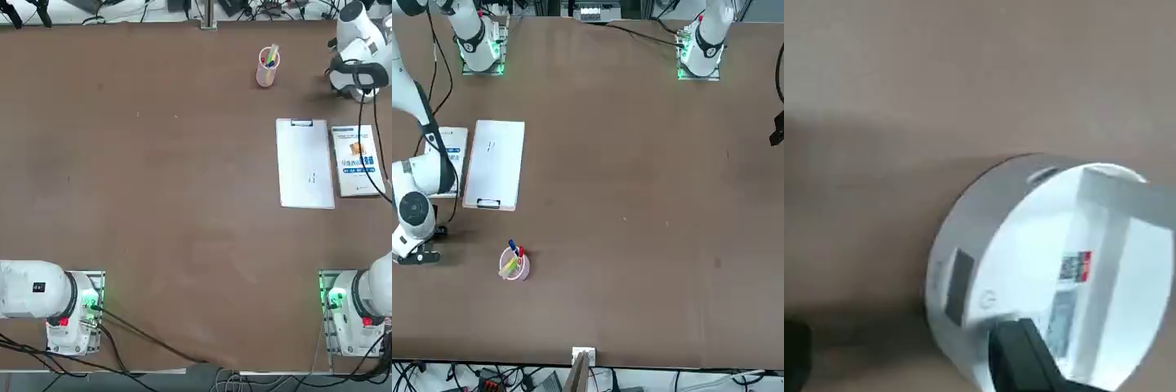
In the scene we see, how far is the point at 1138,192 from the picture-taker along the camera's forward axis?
15.3cm

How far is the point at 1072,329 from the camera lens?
0.201 metres

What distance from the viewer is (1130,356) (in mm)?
211

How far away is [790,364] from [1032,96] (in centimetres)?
14.9

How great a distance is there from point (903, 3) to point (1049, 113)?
3.34 inches

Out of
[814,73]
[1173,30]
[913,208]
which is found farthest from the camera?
[1173,30]

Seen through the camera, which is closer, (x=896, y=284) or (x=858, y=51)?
(x=858, y=51)

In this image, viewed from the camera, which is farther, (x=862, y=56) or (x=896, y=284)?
(x=896, y=284)

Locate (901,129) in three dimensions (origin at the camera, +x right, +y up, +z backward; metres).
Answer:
(-0.031, 0.027, -0.167)

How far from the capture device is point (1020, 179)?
174 mm

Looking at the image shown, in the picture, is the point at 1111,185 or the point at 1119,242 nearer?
the point at 1111,185

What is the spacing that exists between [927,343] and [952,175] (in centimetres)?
7.8

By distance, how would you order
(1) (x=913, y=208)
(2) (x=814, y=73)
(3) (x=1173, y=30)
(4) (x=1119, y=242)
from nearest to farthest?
(2) (x=814, y=73)
(1) (x=913, y=208)
(4) (x=1119, y=242)
(3) (x=1173, y=30)

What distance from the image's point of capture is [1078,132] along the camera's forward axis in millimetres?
217

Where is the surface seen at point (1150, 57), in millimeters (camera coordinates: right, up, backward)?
(90, 74, -235)

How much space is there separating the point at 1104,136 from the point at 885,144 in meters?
0.120

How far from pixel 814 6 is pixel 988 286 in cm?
11.8

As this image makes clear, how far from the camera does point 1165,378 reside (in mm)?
299

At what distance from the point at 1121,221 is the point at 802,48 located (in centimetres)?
15.0

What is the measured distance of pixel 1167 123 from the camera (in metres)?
0.252

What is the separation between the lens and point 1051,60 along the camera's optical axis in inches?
7.89

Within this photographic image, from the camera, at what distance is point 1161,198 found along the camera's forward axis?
0.145m

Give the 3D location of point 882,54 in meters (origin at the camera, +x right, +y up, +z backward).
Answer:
(-0.037, 0.054, -0.157)
